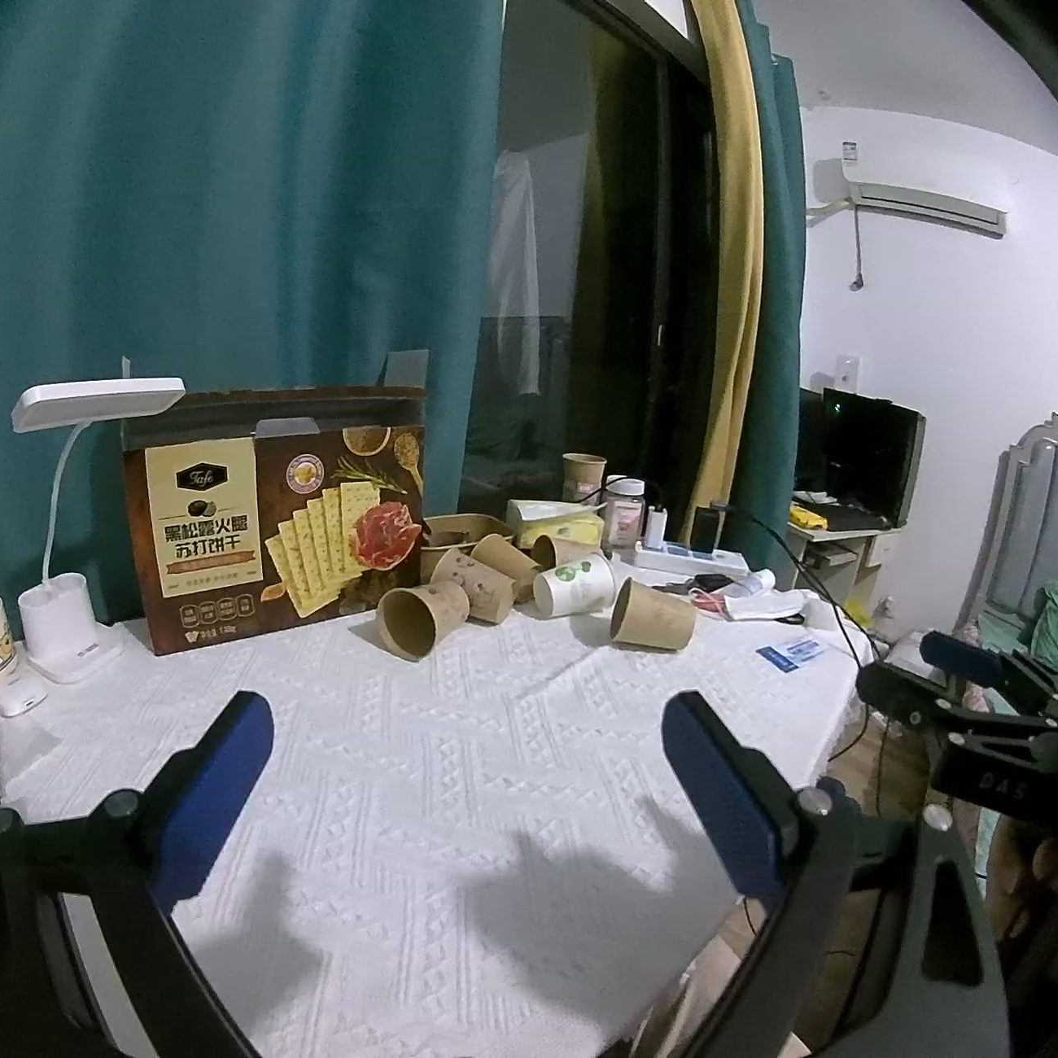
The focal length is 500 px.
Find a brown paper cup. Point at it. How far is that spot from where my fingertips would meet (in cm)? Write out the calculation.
Where the fingertips would meet: pixel (464, 685), depth ≈ 13.1 cm
Brown paper cup: pixel (644, 618), depth ≈ 51.4 cm
Forward = object depth − fingertip depth = 51.4 − 13.1 = 38.3 cm
Right of the fingertips ≈ 19.4 cm
Down from the fingertips ≈ 3.4 cm
Total distance = √(forward² + right² + down²) = √(38.3² + 19.4² + 3.4²) = 43.1 cm
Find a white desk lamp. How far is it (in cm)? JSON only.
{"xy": [66, 640], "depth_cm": 39.9}
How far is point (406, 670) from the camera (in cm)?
49.1
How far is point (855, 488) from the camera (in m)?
1.482
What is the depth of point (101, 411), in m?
0.302
